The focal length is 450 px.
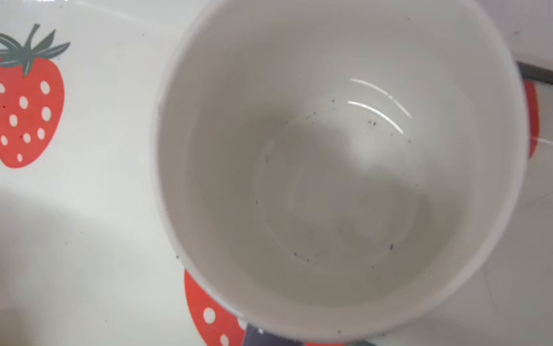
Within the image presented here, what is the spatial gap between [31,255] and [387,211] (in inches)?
6.41

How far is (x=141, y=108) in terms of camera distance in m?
0.21

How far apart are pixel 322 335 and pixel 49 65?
0.19m

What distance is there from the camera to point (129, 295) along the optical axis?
7.65 inches

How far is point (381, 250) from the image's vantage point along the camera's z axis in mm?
181

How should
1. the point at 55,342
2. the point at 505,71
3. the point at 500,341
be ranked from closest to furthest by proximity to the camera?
1. the point at 505,71
2. the point at 500,341
3. the point at 55,342

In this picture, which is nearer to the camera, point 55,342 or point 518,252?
point 518,252

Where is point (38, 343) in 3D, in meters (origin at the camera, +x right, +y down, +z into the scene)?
(-0.108, 0.073, 0.196)

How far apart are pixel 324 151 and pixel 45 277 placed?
13.8 cm

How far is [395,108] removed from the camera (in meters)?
0.18

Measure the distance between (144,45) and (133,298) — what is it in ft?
0.36

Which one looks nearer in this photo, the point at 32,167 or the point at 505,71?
the point at 505,71

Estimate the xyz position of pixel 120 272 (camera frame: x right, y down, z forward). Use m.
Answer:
(-0.070, 0.043, 0.197)

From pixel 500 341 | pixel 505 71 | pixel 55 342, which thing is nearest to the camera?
pixel 505 71

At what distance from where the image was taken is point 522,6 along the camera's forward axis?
0.19 metres

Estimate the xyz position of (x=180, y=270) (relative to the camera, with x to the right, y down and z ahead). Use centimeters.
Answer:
(-4.2, 4.1, 19.3)

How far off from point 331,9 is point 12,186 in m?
0.17

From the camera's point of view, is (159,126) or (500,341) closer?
(159,126)

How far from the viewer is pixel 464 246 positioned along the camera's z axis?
102 millimetres

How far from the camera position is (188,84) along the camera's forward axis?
119 mm

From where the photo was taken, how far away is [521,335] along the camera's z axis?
0.551 ft

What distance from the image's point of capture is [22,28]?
0.727 feet

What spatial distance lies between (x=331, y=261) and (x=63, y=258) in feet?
0.40
